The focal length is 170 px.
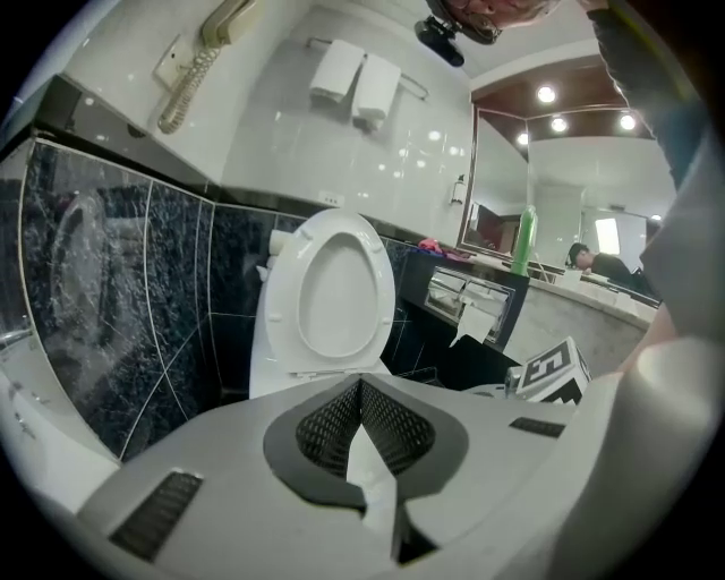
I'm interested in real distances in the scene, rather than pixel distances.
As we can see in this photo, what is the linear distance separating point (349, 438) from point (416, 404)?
0.053 m

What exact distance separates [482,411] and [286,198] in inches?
26.89

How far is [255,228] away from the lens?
20.81 inches

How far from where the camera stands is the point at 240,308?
1.915 ft

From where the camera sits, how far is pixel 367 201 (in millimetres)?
655

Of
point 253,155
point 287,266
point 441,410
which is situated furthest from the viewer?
point 253,155

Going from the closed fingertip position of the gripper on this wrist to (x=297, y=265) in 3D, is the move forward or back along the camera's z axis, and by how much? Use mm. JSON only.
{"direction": "forward", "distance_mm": 270}

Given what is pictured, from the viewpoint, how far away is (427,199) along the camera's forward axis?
0.760 m

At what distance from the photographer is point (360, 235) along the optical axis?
0.452m

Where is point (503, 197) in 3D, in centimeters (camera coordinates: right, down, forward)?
(89.3, -56.2, 80.0)

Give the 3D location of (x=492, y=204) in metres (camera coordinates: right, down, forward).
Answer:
(0.807, -0.510, 0.824)

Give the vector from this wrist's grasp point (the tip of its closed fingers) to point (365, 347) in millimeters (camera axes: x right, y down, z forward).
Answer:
(10, 110, 352)

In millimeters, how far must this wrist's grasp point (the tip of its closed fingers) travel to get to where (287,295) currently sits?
315

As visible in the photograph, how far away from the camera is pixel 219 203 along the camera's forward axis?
453mm

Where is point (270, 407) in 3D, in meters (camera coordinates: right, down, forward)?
(-0.042, 0.056, 0.066)

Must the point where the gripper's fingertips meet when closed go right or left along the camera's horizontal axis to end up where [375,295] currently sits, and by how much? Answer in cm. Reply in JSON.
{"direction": "right", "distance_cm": 3.9}

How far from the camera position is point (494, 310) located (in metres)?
0.425

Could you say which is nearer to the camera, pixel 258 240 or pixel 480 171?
pixel 258 240

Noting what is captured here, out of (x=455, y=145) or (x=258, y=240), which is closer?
(x=258, y=240)

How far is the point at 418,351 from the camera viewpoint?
3.493 ft

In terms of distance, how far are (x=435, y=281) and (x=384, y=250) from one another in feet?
0.921

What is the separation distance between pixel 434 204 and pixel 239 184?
85.8 centimetres

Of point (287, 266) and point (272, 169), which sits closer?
point (287, 266)

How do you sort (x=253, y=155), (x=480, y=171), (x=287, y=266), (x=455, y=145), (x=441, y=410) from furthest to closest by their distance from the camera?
(x=480, y=171) → (x=455, y=145) → (x=253, y=155) → (x=287, y=266) → (x=441, y=410)

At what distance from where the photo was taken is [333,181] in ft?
1.911

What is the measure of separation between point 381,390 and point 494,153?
1.449m

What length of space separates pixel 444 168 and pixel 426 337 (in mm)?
1002
